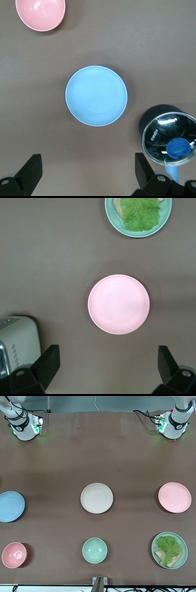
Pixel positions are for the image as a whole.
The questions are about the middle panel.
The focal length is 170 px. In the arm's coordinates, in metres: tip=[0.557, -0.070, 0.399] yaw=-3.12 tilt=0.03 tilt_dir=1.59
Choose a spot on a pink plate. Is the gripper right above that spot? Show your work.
Pink plate: pixel (119, 304)
Going straight down, the gripper lands at: (116, 296)
Offset right in the image ≈ 0.008 m
Offset up in the image ≈ -0.026 m
Image right, in the arm's axes = (cos(yaw), sin(yaw)) = (cos(-3.12), sin(-3.12)) = (-1.000, -0.022)
Image up, in the arm's axes = (-sin(yaw), cos(yaw)) = (0.022, -1.000)
Move = offset right · image right + offset up · image up = 0.008 · (-1.000, -0.022) + (-0.026) · (0.022, -1.000) = (-0.009, 0.026) m
Target = tip + move = (0.557, -0.070) + (-0.009, 0.026) = (0.548, -0.044) m
Distance to move = √((-0.009)² + 0.026²) = 0.028 m
Lined up (within 0.02 m)? 0.028 ≥ 0.02, so no
